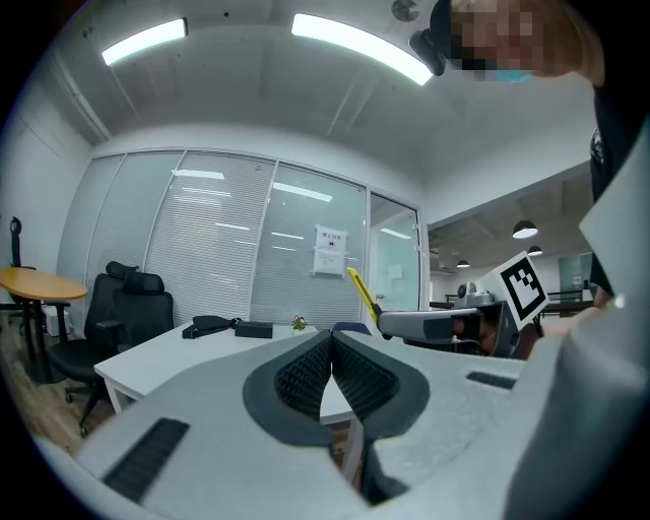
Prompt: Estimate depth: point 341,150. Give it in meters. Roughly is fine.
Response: 1.69 meters

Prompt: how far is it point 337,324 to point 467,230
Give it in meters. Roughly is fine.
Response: 3.91 meters

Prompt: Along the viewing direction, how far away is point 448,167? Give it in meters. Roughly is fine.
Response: 1.63 meters

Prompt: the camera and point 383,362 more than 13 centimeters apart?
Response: no

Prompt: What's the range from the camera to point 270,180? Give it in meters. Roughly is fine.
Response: 1.36 meters

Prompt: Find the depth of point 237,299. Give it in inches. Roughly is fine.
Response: 45 inches

